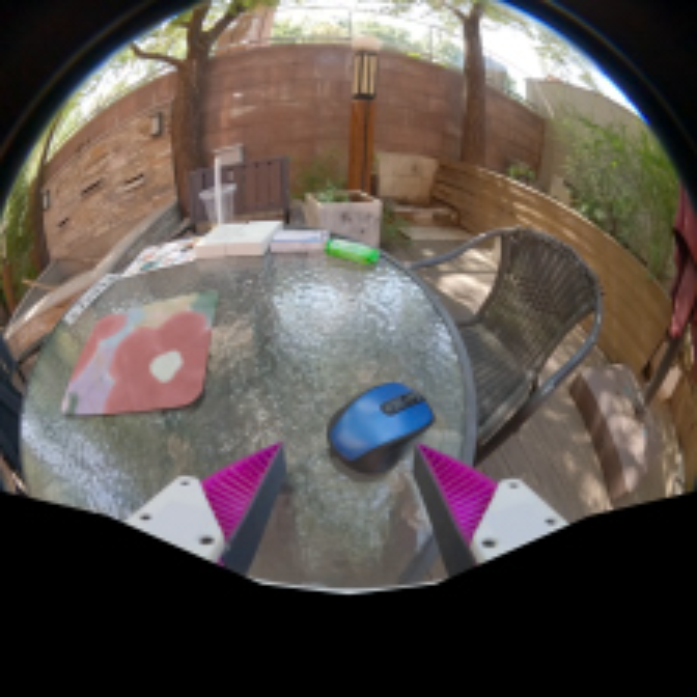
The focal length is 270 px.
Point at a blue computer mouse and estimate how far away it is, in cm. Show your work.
Location: (374, 427)
Edge pixels: (351, 398), (404, 451)
Span in pixels = sqrt((404 - 351)^2 + (451 - 398)^2) = 75 px
Actual span: about 6.0 cm
Depth = focal length * actual span / span in pixels = 270 * 6.0 / 75 = 21.6 cm
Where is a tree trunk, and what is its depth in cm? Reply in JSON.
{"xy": [474, 150], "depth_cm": 233.0}
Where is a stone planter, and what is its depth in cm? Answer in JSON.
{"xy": [359, 219], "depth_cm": 163.5}
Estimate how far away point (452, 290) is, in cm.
182.6
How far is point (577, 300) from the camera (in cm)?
58.9
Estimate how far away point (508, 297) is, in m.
0.811
